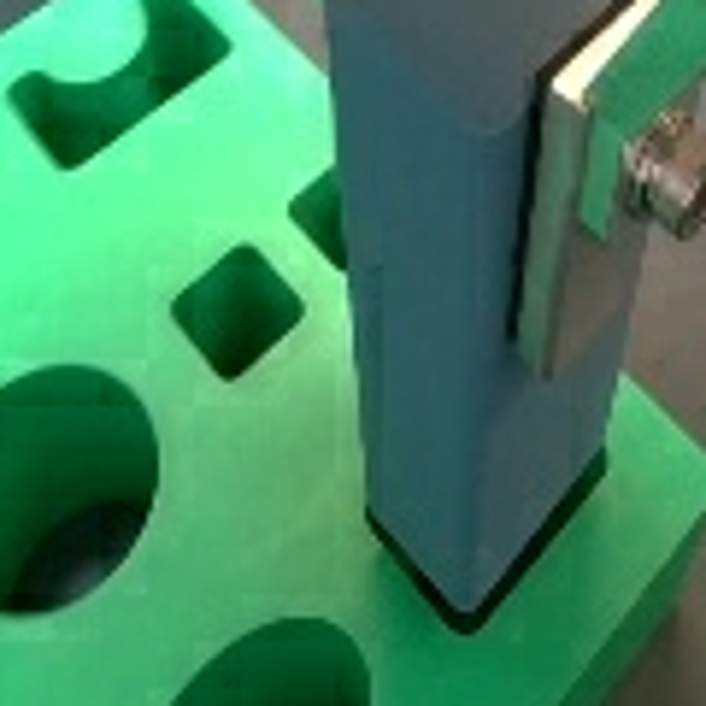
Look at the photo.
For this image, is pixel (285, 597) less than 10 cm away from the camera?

no

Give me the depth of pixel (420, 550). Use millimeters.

approximately 186 mm

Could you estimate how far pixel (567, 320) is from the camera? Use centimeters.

approximately 13 cm

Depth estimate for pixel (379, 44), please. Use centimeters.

approximately 12 cm

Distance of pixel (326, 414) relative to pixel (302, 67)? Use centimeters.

approximately 10 cm

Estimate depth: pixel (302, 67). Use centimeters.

approximately 28 cm

